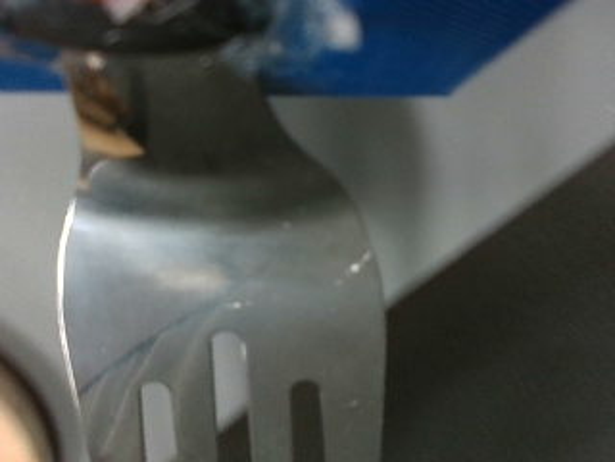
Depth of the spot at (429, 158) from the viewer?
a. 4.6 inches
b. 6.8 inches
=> a
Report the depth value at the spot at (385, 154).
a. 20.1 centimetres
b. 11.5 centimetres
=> b
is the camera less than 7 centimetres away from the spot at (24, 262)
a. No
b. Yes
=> a
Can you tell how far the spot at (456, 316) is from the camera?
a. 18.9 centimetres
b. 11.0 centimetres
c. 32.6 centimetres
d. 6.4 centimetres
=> c
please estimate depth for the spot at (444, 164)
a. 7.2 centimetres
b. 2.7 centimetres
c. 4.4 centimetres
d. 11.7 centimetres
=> d
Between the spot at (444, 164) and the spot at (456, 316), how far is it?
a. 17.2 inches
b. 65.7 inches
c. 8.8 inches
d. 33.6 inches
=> c
